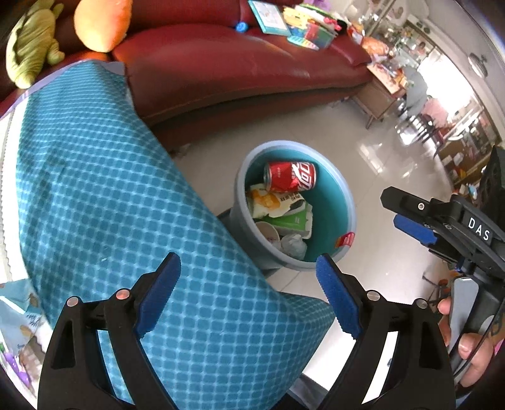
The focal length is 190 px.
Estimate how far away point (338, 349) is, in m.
0.62
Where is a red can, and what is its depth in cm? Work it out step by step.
Position in the image: (283, 177)
Edges: (290, 161), (290, 191)
Apparent span = 191 - 161 = 30 px
Real span ≈ 5.6 cm
Distance = focal length · real span / apparent span = 190 · 5.6 / 30 = 35.5 cm
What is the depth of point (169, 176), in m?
0.19
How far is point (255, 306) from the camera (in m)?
0.16
